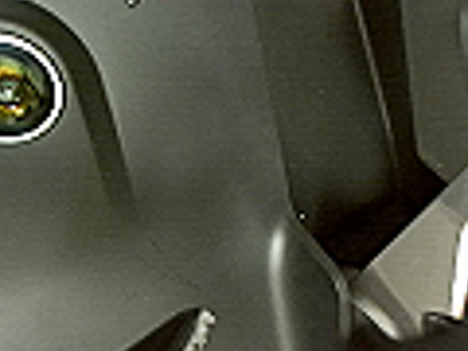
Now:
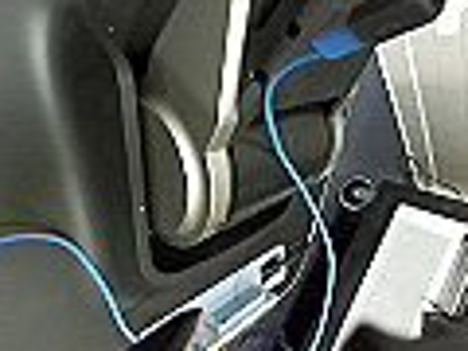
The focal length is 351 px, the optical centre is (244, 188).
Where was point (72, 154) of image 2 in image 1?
[290, 340]
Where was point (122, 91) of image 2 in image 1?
[341, 301]
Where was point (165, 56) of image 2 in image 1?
[379, 275]
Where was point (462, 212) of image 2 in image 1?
out of view
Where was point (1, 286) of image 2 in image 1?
out of view
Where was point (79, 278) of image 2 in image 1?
out of view
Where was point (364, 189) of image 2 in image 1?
out of view
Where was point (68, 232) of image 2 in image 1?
out of view
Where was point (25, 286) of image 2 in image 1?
out of view
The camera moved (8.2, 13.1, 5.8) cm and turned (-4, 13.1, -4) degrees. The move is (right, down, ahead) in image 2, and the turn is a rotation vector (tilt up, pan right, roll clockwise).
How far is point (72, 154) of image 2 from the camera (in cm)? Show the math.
Same point in image 1: (290, 340)
Lens distortion: small
With the camera's turn undone = (290, 340) rotated by (4, -13.1, 4) degrees = (200, 312)
Disparity in y = 312 - 154 = 158 px
Pixels from centre = 312 - 188 = 124 px
Depth = (focal length * move down - pixels from centre * move ahead) / disparity = (351 * 13.1 - 124 * 5.8) / 158 = (4598.1 - 719.2) / 158 = 3878.9 / 158 = 24.6 cm
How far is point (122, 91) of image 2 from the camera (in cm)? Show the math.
Same point in image 1: (341, 301)
Lens distortion: small
With the camera's turn undone = (341, 301) rotated by (4, -13.1, 4) degrees = (251, 275)
Disparity in y = 275 - 91 = 184 px
Pixels from centre = 275 - 188 = 87 px
Depth = (focal length * move down - pixels from centre * move ahead) / disparity = (351 * 13.1 - 87 * 5.8) / 184 = (4598.1 - 504.6) / 184 = 4093.5 / 184 = 22.2 cm
